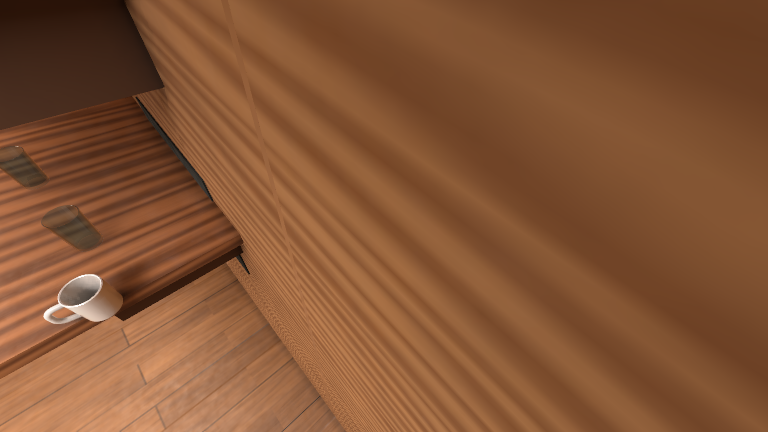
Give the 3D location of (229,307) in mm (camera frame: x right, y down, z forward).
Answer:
(-1030, 610, 2041)

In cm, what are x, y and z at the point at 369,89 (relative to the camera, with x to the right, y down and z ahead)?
(-0.7, -6.1, 14.7)

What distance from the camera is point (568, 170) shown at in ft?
0.318

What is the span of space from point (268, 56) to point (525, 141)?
18.1 centimetres

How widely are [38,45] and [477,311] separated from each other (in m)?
0.640

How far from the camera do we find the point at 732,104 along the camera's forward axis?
0.065 metres

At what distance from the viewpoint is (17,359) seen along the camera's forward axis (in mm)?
587

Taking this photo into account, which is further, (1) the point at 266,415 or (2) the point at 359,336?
(1) the point at 266,415

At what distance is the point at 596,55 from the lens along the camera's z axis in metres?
0.078

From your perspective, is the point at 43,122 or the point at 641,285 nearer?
the point at 641,285

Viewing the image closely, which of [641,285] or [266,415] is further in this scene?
[266,415]

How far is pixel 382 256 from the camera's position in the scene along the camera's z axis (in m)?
0.229

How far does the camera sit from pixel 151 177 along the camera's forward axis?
89.5 cm

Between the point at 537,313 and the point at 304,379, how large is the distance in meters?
1.987

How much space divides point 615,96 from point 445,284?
0.129m

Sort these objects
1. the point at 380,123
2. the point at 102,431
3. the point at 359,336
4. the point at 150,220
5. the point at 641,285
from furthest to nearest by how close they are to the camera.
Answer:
the point at 102,431
the point at 150,220
the point at 359,336
the point at 380,123
the point at 641,285

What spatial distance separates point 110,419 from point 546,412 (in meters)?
2.309

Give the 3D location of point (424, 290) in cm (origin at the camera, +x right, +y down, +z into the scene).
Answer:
(2.7, 5.0, 20.7)

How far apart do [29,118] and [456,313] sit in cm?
65.6

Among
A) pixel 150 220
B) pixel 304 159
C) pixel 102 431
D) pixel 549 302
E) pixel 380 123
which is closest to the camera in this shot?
pixel 549 302

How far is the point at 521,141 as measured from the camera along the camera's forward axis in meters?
0.104

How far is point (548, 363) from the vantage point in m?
0.150

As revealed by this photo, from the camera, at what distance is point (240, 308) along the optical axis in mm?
2043
